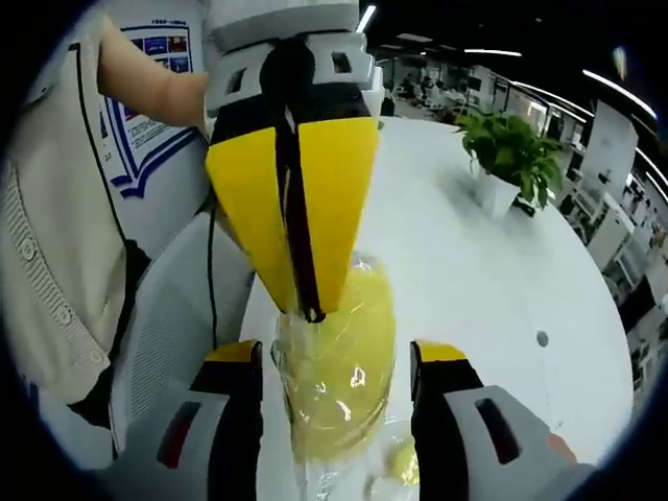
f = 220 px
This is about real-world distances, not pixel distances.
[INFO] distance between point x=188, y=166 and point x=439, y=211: 206 centimetres.
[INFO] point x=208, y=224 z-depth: 34 centimetres.
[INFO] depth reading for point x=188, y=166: 160 centimetres.
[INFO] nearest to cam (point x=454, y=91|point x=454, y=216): Point x=454, y=216.
